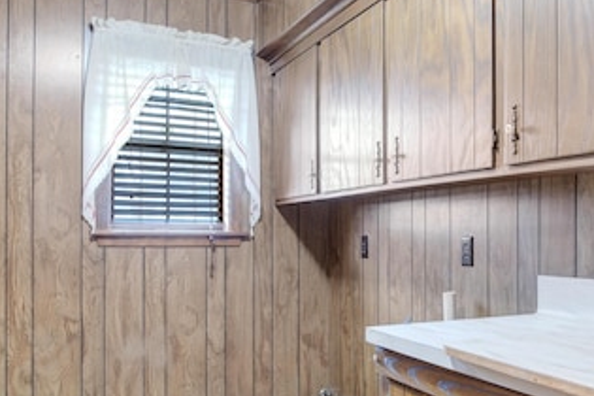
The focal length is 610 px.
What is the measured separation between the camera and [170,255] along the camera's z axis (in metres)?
3.57

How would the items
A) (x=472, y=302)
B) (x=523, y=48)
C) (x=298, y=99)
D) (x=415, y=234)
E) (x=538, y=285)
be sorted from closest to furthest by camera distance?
(x=523, y=48) < (x=538, y=285) < (x=472, y=302) < (x=415, y=234) < (x=298, y=99)

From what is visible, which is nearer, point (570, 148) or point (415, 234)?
point (570, 148)

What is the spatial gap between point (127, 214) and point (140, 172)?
0.24 metres

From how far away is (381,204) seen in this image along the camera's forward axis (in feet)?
10.2

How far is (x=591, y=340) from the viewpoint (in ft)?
4.55

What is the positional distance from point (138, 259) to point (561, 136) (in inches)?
102

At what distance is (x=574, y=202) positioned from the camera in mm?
1825

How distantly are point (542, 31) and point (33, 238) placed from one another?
2753 millimetres

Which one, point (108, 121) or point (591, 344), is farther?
point (108, 121)

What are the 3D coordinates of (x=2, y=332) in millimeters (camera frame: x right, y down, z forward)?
(-1419, 683, 3308)

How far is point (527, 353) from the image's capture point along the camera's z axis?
1240mm

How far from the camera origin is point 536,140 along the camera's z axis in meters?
1.57

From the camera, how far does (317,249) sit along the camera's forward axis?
3.83m

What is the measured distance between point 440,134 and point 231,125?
6.13ft

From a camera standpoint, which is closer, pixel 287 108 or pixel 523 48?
pixel 523 48

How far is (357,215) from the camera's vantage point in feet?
11.2

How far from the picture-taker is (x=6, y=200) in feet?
11.1

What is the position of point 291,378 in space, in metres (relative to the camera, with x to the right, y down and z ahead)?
(-0.03, 1.10, 3.71)

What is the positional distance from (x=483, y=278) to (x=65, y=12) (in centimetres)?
257

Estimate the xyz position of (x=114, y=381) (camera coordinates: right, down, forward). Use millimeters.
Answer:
(-954, 996, 3441)

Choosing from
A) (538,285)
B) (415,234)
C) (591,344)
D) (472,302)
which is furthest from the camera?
(415,234)

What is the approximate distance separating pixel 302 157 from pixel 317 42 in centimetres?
59
